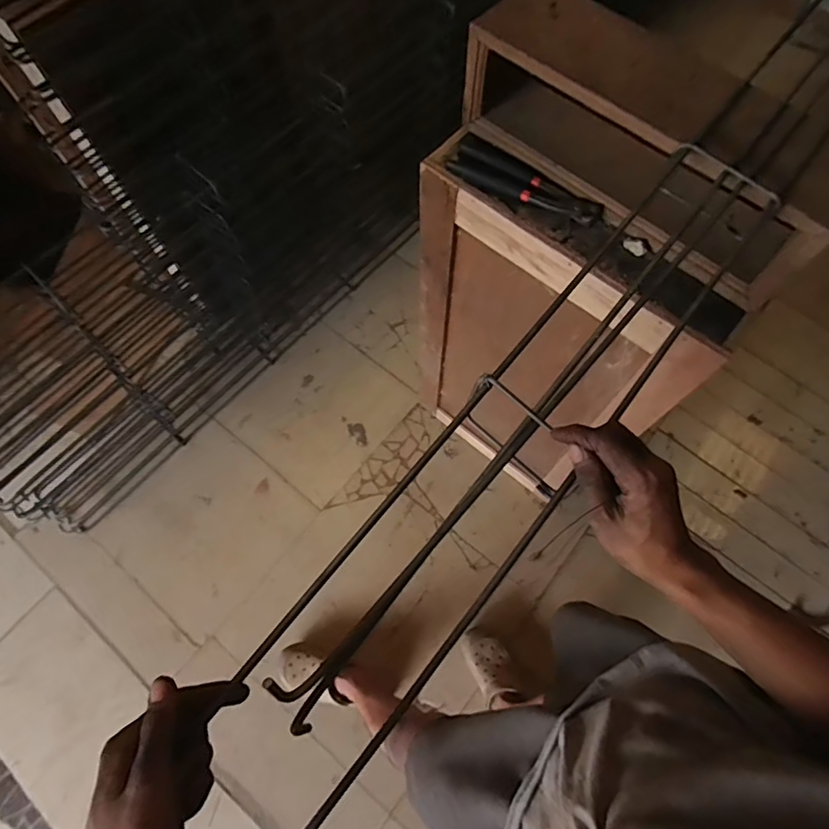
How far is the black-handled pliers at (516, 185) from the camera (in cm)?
73.6
